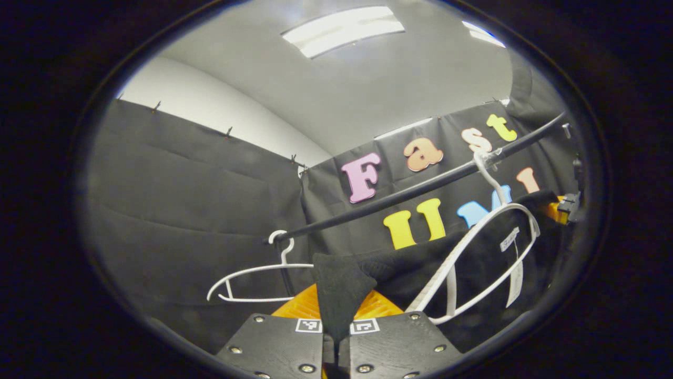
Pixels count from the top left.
Q: Which one is more distant from the lens: the spot at pixel (302, 206) or the spot at pixel (404, 218)?
A: the spot at pixel (302, 206)
Q: how far the spot at pixel (304, 85) from the spot at pixel (399, 225)
A: about 211.3 cm
Q: Range to the spot at pixel (356, 192)?
A: about 108.0 cm
